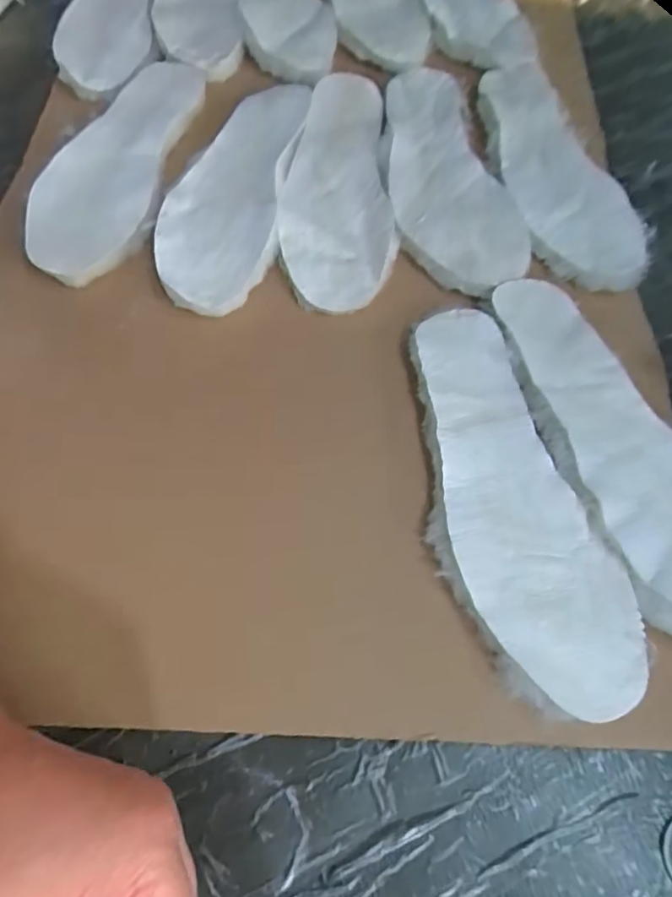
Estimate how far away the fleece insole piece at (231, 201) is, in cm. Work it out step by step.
Edges: (267, 89), (217, 317)
Physical span ≈ 18.4 cm
Span in pixels = √((267 − 217)² + (317 − 89)²) = 233 px
Focal length ≈ 550 px
Depth = focal length × physical span / span in pixels = 550 × 18.4 / 233 = 43.4 cm
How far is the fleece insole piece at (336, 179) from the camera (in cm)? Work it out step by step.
Edges: (323, 77), (351, 312)
Physical span ≈ 19.1 cm
Span in pixels = √((351 − 323)² + (312 − 77)²) = 237 px
Depth = focal length × physical span / span in pixels = 550 × 19.1 / 237 = 44.3 cm
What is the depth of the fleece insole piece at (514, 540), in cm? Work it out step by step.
Edges: (410, 334), (611, 720)
Physical span ≈ 25.7 cm
Span in pixels = √((611 − 410)² + (720 − 334)²) = 435 px
Depth = focal length × physical span / span in pixels = 550 × 25.7 / 435 = 32.5 cm
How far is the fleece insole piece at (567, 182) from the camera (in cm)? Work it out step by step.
Edges: (487, 70), (624, 290)
Physical span ≈ 21.5 cm
Span in pixels = √((624 − 487)² + (290 − 70)²) = 259 px
Depth = focal length × physical span / span in pixels = 550 × 21.5 / 259 = 45.7 cm
